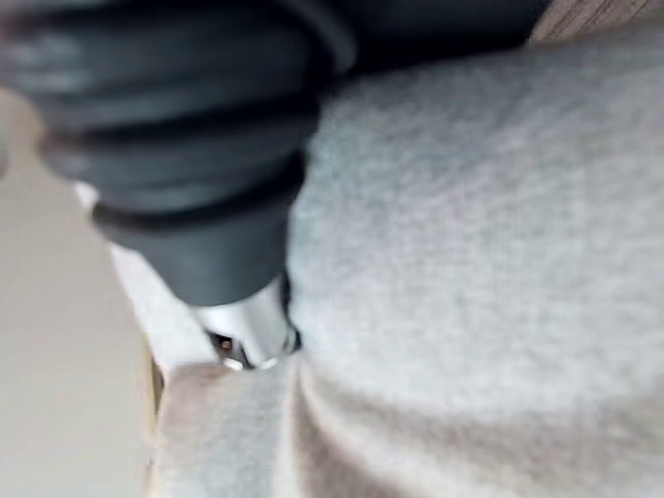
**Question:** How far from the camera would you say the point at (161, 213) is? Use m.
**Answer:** 0.063 meters

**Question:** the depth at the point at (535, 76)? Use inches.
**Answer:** 2.5 inches

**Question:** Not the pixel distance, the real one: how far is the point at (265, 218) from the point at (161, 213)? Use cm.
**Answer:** 2.1 centimeters

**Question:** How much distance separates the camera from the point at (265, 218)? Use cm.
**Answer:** 6.6 centimeters

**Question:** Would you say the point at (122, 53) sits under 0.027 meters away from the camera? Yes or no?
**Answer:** no

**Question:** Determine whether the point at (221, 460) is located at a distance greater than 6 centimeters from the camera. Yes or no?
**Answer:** yes

